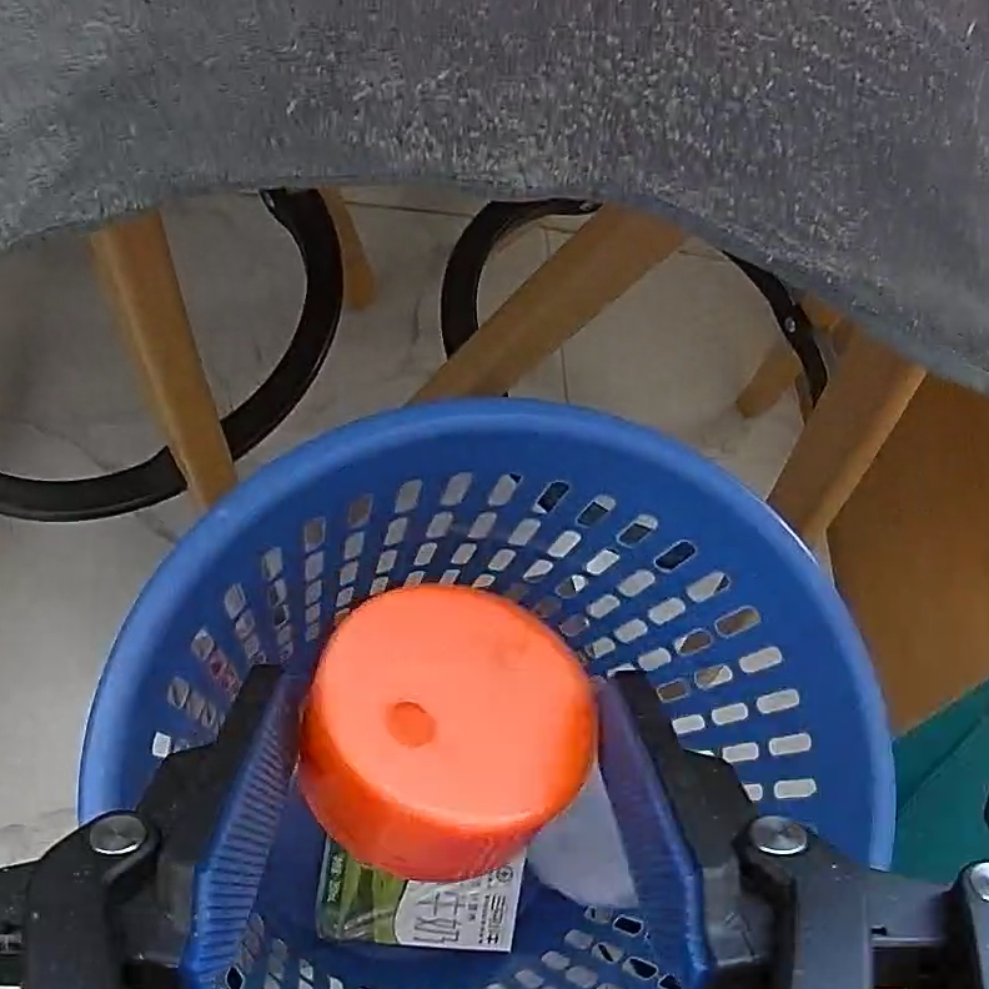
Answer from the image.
Would the orange cap seen at (448, 732) make it through a 4 inches-wide passage? (yes/no)
Answer: yes
Find the depth of the orange cap seen at (448, 732).
Answer: 4.1 inches
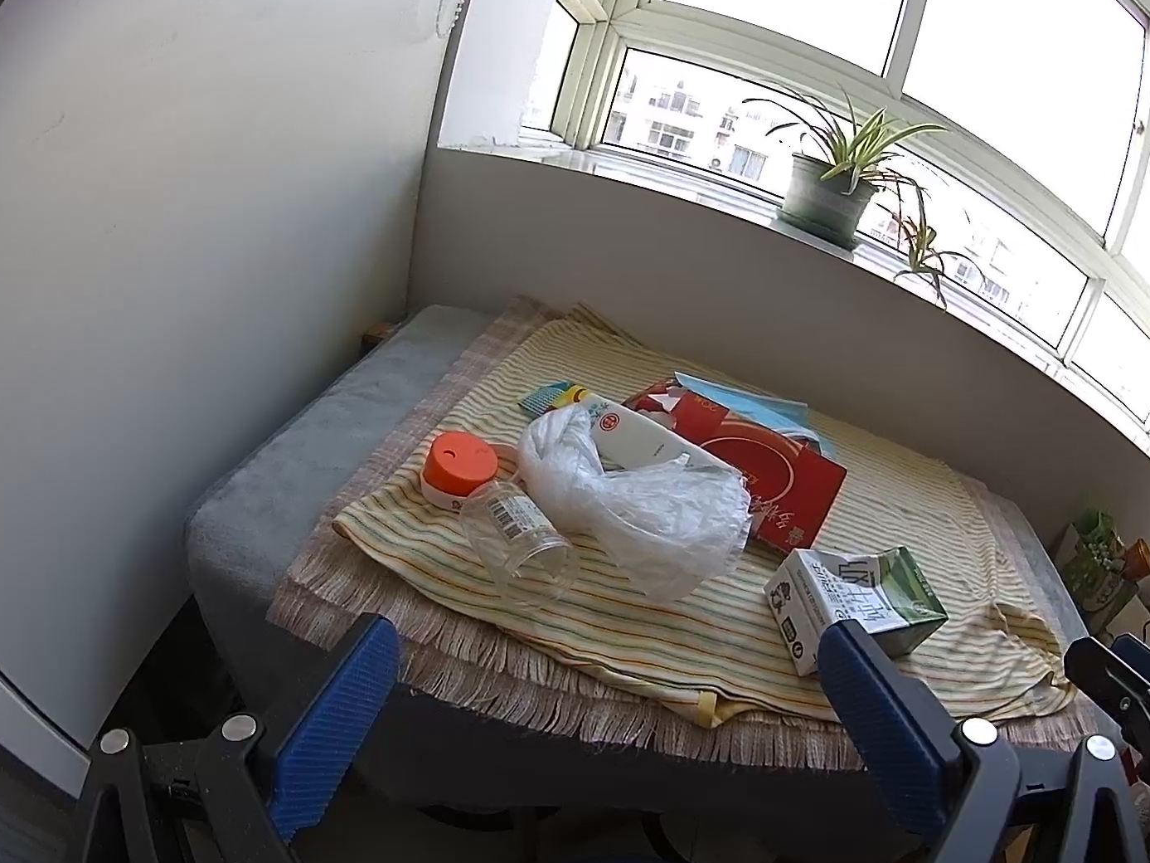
Find the depth of the orange cap seen at (460, 463).
Answer: 12.0 inches
